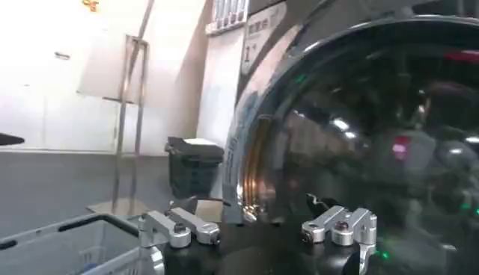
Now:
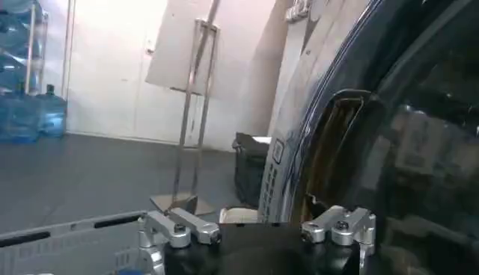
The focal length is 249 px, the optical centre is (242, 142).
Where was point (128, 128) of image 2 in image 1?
[36, 139]
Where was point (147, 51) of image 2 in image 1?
[55, 54]
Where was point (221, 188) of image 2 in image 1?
[157, 190]
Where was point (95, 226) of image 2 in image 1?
[59, 229]
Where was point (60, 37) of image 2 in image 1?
out of view
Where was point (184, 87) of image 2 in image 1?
[117, 97]
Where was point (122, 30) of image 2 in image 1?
[18, 28]
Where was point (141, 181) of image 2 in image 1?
[71, 193]
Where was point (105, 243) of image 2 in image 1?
[68, 245]
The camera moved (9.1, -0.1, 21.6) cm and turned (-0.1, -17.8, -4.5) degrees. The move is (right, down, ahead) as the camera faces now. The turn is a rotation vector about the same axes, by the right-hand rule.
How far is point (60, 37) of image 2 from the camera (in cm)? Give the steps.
In image 1: out of view, so can't triangulate
Estimated depth ≈ 280.8 cm
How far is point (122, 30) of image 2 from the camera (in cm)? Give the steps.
In image 1: (18, 28)
Lens distortion: small
Without the rotation = (18, 28) rotated by (0.1, 17.8, 4.5) degrees = (137, 37)
Shift in x = 137 - 122 = 15 px
Pixels from centre = 137 - 242 = -105 px
Depth = (focal length × move right - pixels from centre × move ahead) / shift = (249 × 9.1 - (-105) × 21.6) / 15 = (2265.9 - (-2268)) / 15 = 4533.9 / 15 = 302.3 cm
